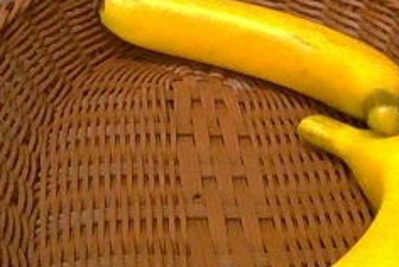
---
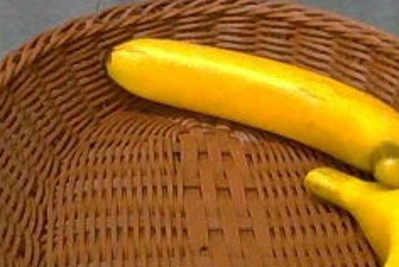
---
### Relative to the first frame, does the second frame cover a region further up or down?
up

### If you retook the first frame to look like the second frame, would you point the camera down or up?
up

